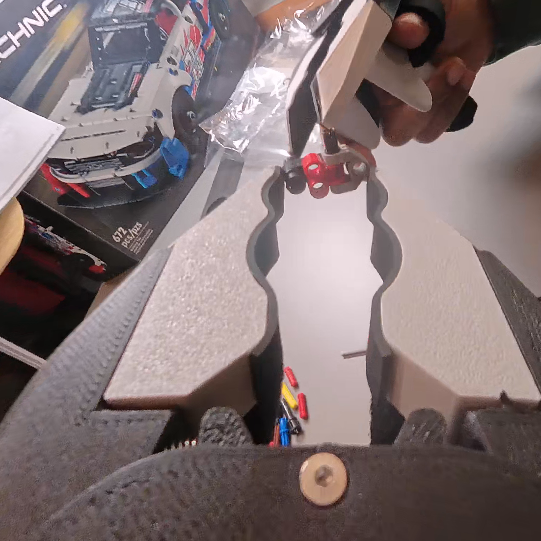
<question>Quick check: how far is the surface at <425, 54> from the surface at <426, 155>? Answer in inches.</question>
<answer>Approx. 5.4 inches.</answer>
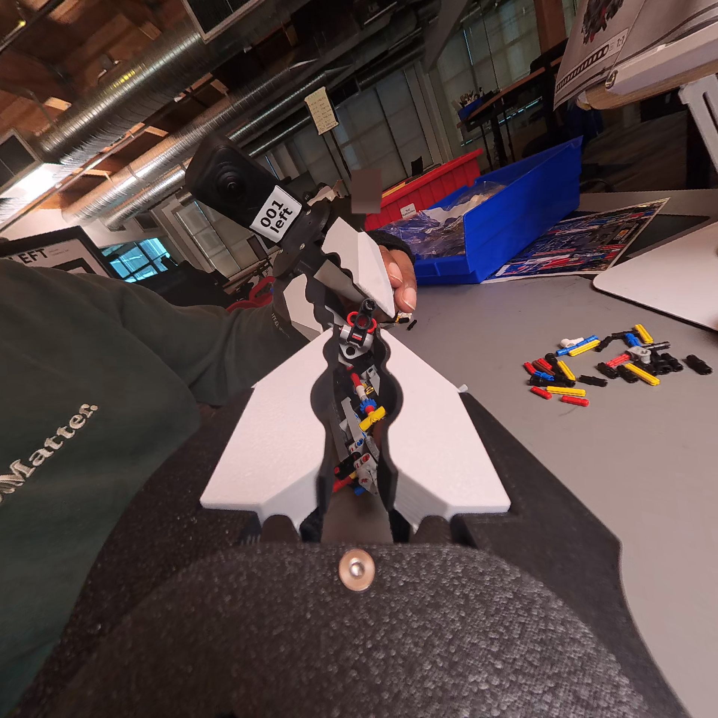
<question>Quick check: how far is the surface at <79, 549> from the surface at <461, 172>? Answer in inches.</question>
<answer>Approx. 38.9 inches.</answer>
